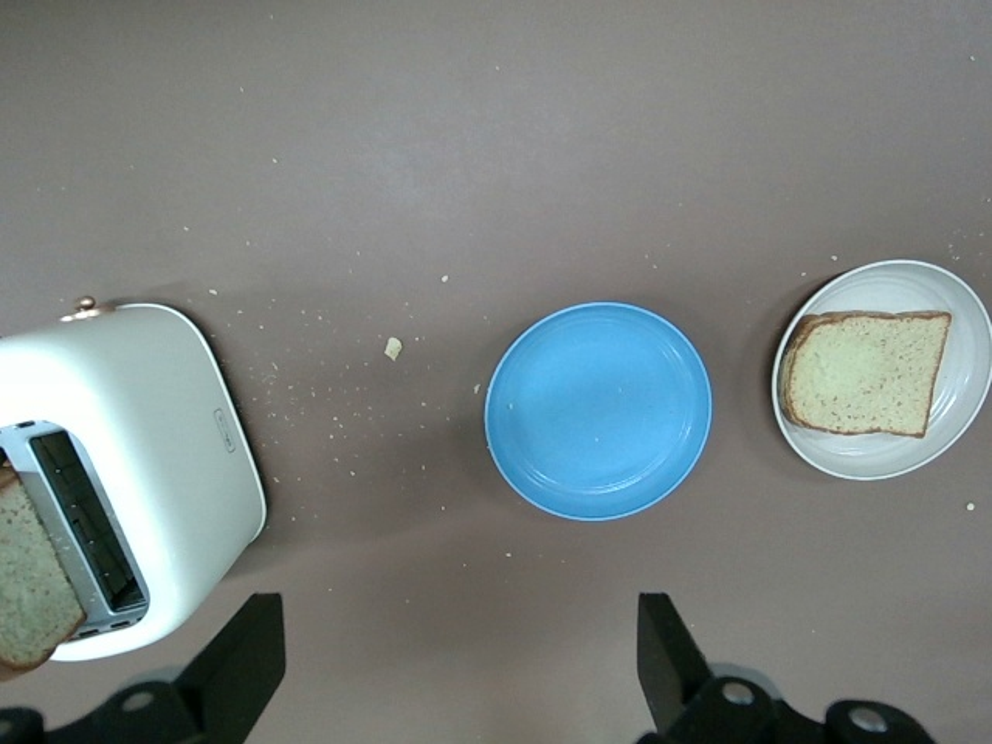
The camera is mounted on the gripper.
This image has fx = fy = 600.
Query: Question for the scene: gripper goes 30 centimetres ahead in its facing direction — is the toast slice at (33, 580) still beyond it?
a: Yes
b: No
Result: b
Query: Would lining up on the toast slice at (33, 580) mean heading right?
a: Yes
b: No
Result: b
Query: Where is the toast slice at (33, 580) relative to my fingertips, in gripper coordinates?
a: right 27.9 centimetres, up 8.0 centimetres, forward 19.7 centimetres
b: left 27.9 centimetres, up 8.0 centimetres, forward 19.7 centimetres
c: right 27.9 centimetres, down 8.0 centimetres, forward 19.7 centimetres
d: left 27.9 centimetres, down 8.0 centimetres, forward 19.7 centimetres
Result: d
